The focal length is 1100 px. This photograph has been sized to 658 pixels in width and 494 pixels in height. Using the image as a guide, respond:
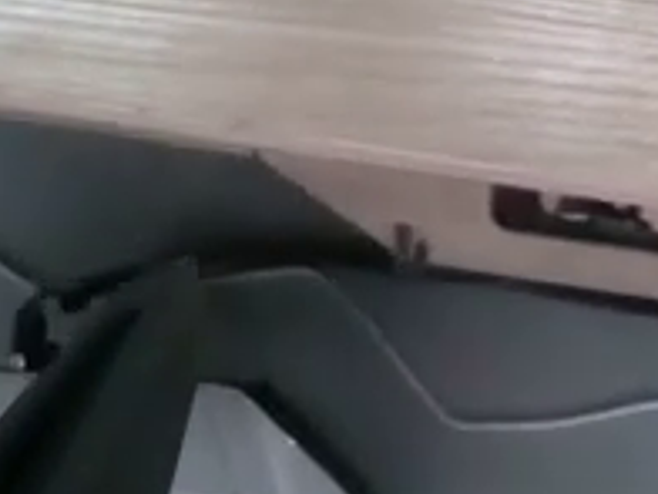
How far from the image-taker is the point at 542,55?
33.7 cm

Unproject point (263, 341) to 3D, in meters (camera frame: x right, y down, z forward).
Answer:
(-0.060, 0.093, 1.102)

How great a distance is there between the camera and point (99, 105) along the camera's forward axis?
0.363 metres

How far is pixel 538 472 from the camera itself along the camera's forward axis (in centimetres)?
104.3

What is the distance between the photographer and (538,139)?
335 mm

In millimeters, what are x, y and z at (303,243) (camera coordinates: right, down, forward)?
(-20, -2, 1082)

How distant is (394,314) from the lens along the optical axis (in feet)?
3.551

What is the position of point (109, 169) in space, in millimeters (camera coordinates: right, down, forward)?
(-205, -72, 1131)

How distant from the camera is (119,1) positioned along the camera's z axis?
1.189 ft

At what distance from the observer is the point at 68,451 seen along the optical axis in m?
0.094

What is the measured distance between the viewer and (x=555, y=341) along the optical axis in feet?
3.444

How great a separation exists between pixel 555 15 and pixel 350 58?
0.064 m

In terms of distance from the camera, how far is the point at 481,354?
3.481 feet
